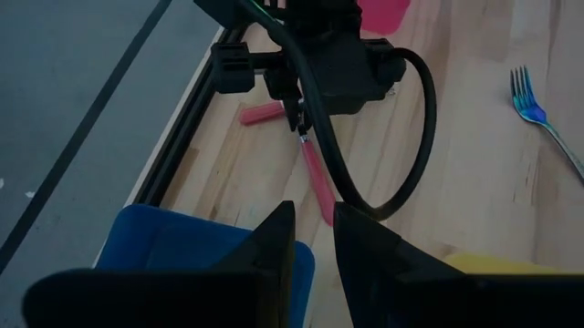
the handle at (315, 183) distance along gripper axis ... 20.3cm
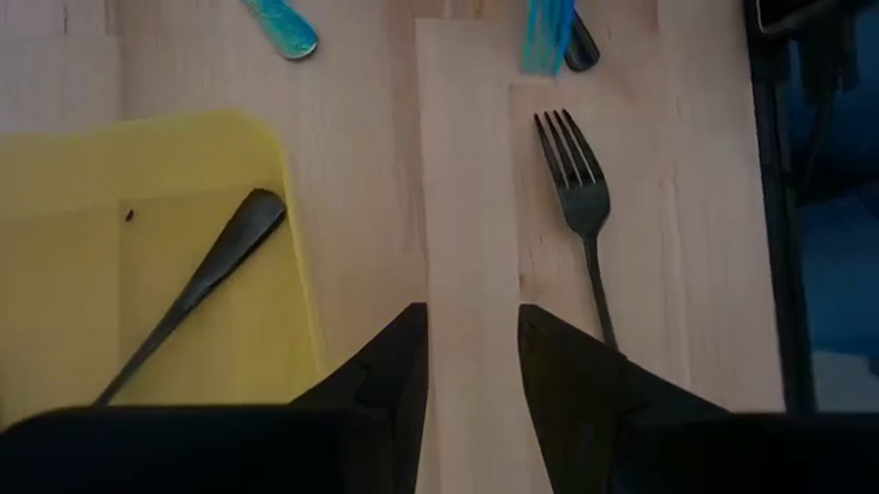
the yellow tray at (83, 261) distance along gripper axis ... 8.5cm
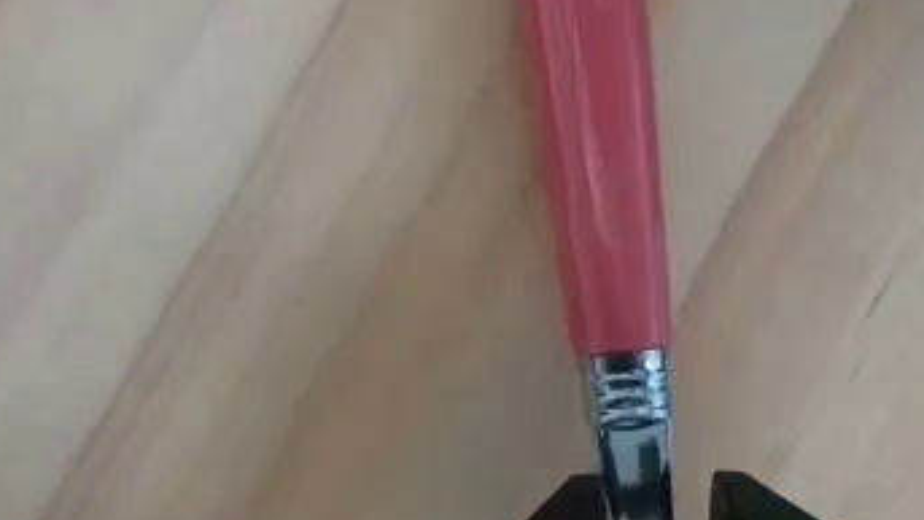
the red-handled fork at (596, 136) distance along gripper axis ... 1.3cm
